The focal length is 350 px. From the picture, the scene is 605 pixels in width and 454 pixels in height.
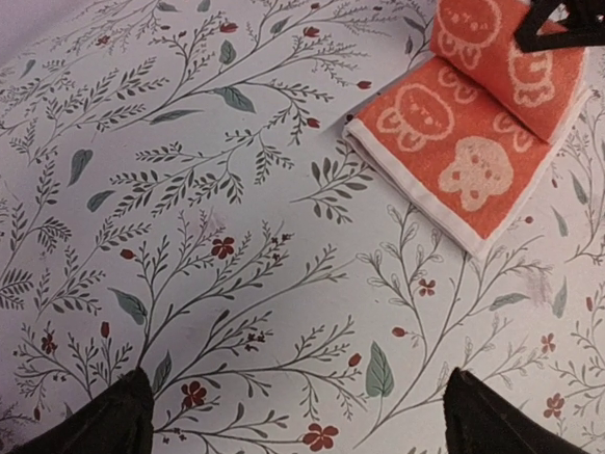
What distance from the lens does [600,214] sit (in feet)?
0.757

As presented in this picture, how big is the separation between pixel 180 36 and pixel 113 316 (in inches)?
9.42

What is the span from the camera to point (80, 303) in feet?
0.640

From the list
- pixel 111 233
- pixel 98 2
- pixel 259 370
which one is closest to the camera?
pixel 259 370

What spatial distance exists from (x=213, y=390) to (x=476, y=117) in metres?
0.264

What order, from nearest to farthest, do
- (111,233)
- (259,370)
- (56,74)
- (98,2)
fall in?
(259,370) < (111,233) < (56,74) < (98,2)

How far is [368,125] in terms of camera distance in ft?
0.762

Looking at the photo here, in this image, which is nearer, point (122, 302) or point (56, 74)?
point (122, 302)

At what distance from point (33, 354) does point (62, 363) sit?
0.026 meters

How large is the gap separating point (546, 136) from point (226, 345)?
28.0 cm

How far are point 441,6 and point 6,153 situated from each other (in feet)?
1.240

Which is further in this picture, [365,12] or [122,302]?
[365,12]

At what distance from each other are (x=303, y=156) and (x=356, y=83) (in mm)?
80

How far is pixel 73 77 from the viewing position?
257 mm

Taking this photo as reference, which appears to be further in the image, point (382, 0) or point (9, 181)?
point (382, 0)

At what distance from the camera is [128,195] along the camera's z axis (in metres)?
0.221

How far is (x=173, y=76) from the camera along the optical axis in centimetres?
25.7

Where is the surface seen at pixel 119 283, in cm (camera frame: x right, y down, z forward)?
(-11.5, 3.6, 20.1)

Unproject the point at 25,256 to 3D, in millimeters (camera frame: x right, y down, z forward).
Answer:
(-200, 23, 202)

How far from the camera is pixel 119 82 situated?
254mm

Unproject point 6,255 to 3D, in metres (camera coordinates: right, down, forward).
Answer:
(-0.221, 0.023, 0.202)

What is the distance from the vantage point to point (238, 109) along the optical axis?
0.246 meters

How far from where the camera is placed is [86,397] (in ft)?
0.576
